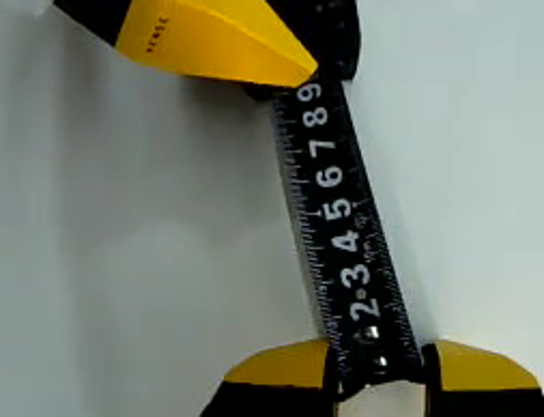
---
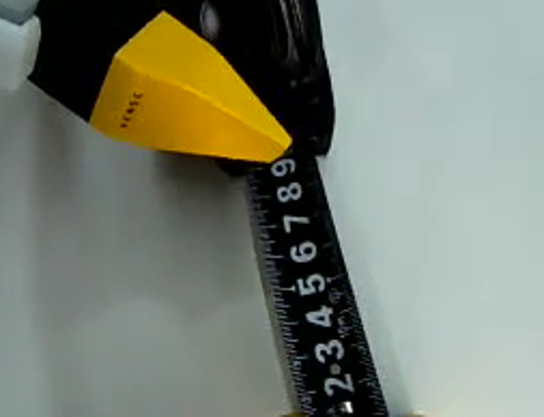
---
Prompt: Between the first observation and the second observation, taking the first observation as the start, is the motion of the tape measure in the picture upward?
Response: no

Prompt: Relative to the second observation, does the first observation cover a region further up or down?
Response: down

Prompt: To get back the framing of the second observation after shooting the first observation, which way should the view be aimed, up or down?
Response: up

